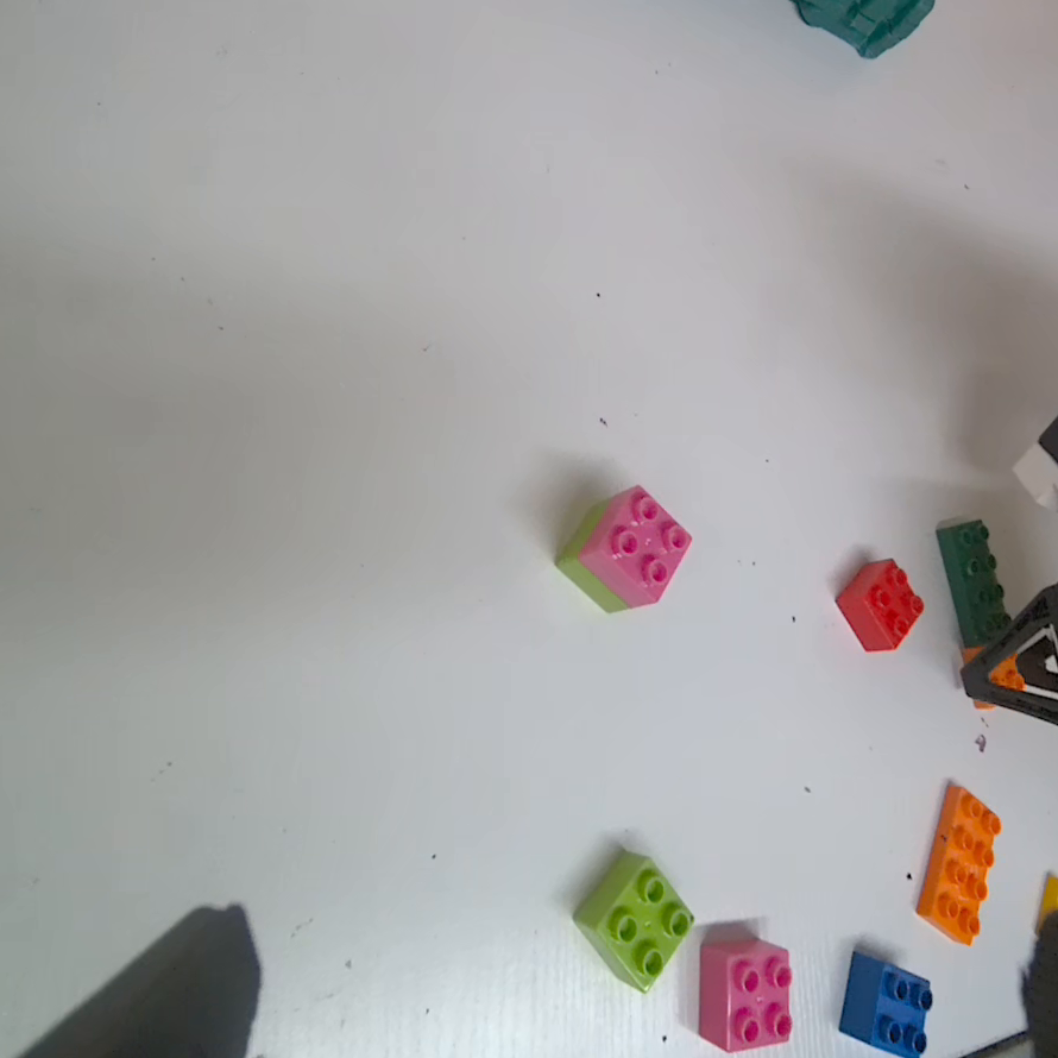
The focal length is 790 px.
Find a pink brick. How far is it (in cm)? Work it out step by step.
Location: (743, 969)
Edges: (699, 995), (791, 995)
Size in the image = 791 - 699 = 92 px
True size ≈ 3.7 cm
Depth = focal length · true size / size in the image = 790 · 3.7 / 92 = 31.8 cm
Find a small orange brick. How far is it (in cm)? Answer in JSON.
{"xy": [949, 905], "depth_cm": 38.2}
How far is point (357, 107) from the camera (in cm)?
31.8
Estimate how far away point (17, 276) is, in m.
0.248
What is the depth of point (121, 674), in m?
0.241
